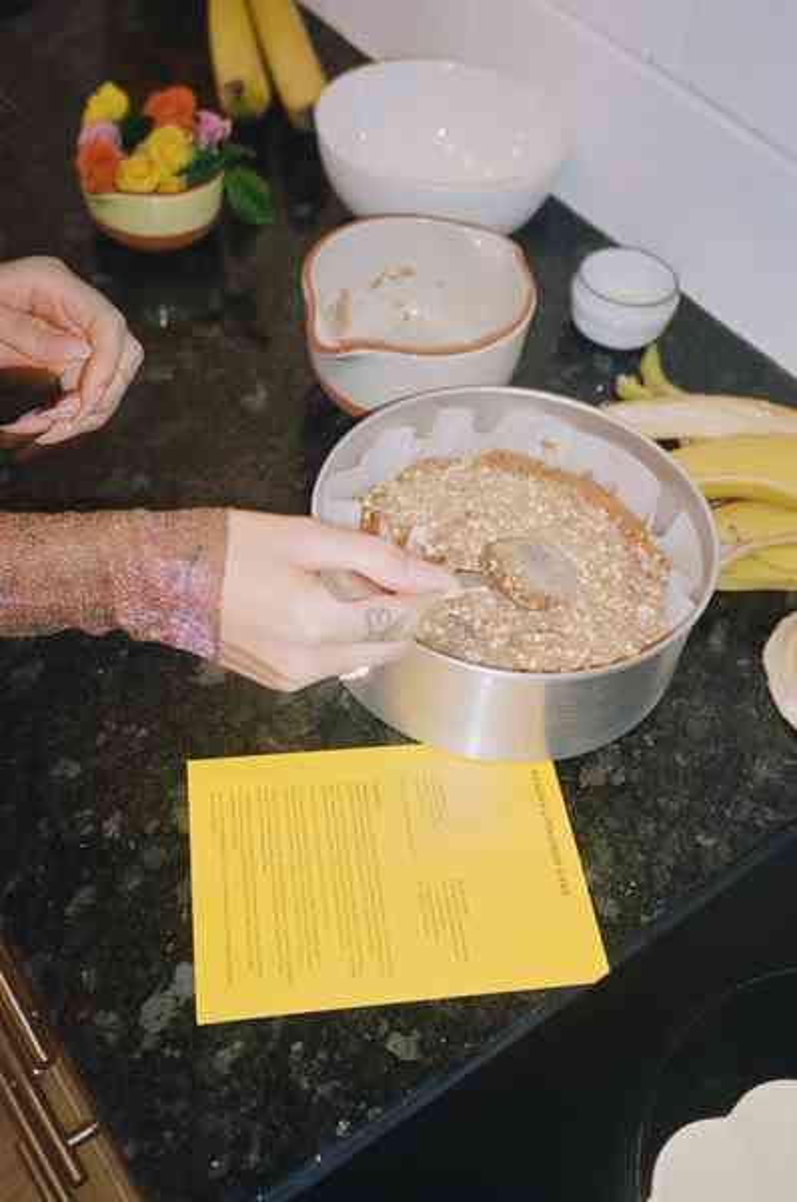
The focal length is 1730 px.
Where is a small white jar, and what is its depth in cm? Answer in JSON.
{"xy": [623, 297], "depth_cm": 115.1}
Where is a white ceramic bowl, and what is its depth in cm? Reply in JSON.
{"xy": [439, 143], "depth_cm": 125.6}
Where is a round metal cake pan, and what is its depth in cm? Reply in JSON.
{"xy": [525, 696], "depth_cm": 88.1}
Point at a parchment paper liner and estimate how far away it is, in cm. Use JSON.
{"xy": [545, 449], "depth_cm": 101.0}
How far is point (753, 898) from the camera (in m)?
0.96
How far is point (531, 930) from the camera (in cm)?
88.2
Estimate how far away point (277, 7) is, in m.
1.38
